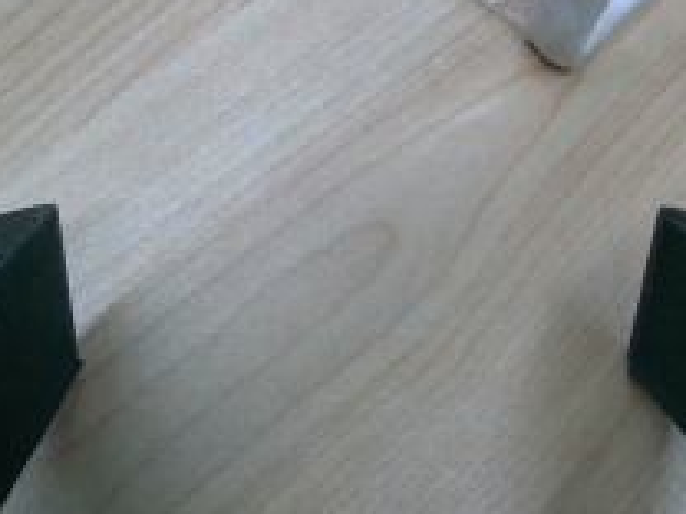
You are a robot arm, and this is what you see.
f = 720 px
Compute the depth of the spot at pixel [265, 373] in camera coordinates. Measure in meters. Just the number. 0.101
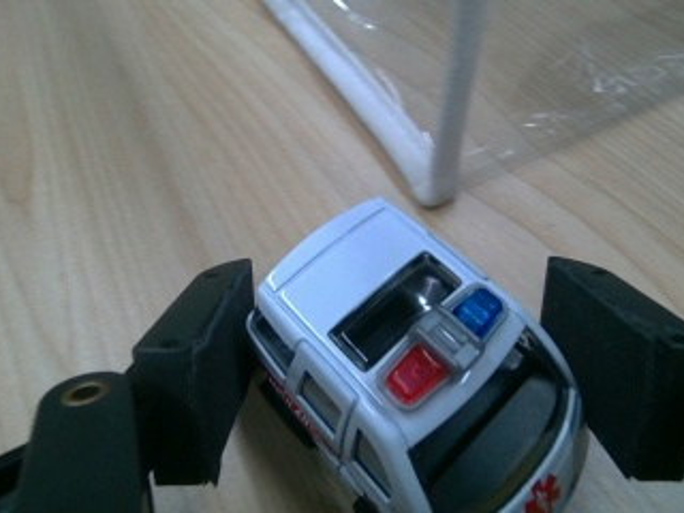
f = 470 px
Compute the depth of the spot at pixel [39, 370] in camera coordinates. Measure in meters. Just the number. 0.106
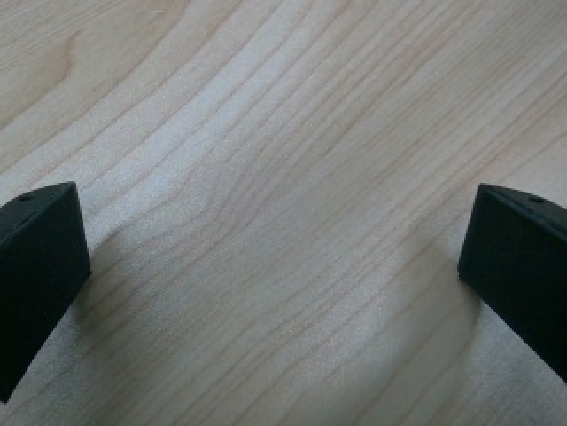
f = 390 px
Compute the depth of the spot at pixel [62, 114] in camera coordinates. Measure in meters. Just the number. 0.106
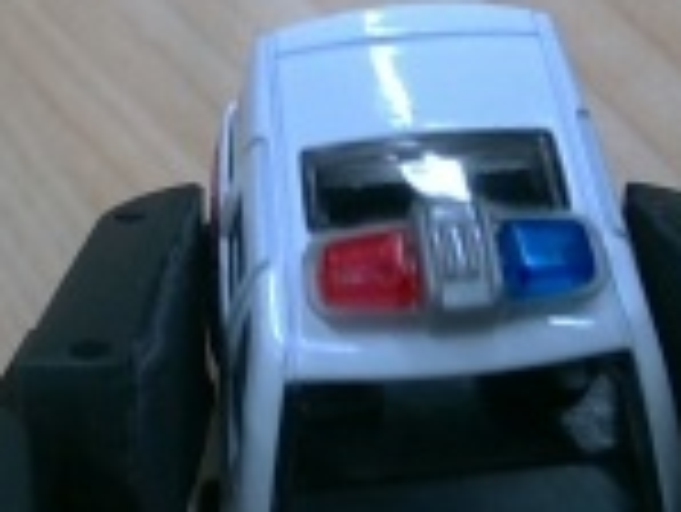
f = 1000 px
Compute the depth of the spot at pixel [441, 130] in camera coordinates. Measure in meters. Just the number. 0.081
